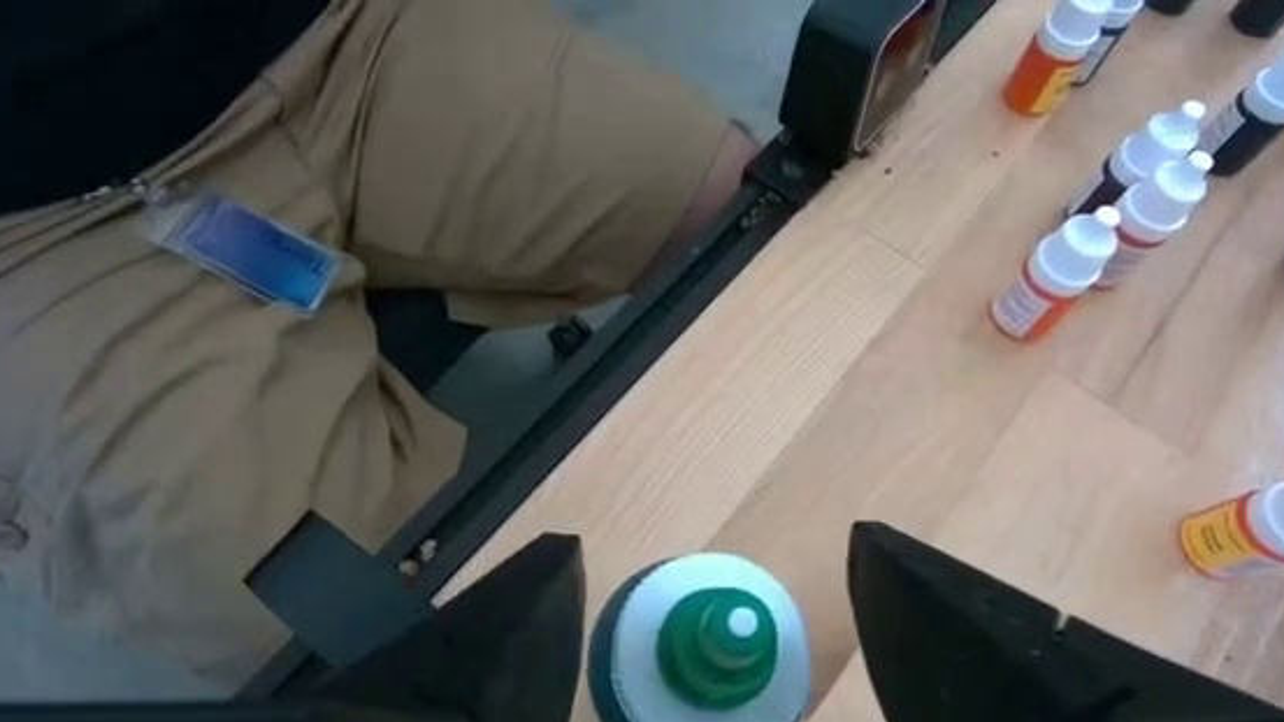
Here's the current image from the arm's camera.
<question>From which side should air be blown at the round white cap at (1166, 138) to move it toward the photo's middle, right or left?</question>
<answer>Right</answer>
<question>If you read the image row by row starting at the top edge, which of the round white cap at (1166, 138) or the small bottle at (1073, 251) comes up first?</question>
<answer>The round white cap</answer>
